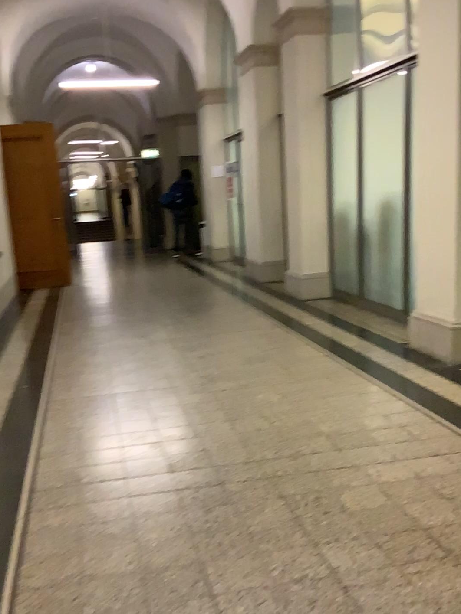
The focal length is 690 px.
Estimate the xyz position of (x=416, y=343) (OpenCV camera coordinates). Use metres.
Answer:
(1.34, 0.27, 5.01)

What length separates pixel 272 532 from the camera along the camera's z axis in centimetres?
248

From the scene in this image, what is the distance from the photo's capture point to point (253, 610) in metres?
2.01

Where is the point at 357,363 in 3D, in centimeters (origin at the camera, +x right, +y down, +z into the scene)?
(87, 39, 473)

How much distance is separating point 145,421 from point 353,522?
5.09ft

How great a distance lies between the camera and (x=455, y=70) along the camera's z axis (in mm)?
4429

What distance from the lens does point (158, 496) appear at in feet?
9.27

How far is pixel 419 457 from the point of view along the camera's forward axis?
10.2 feet

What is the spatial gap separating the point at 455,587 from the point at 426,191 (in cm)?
339

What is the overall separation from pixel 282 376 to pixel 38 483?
197 cm

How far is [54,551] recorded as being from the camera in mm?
2399

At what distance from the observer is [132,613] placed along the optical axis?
2.02 m

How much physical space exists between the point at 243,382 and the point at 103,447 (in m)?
1.28

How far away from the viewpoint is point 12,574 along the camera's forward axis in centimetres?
226

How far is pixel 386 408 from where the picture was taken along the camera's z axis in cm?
378

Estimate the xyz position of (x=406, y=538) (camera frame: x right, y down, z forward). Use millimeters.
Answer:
(612, 808, 2390)
